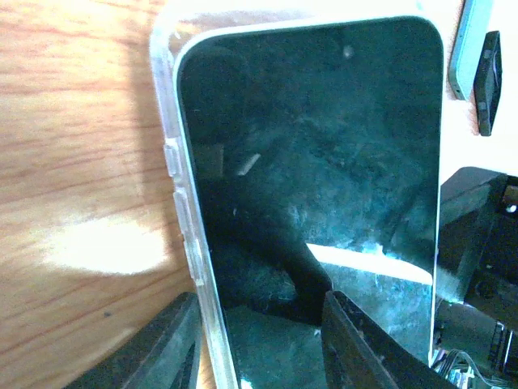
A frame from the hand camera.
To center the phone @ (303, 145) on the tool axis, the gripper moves 1.3 centimetres right and 4.4 centimetres up.
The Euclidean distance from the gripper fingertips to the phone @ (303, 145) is 5.3 centimetres.
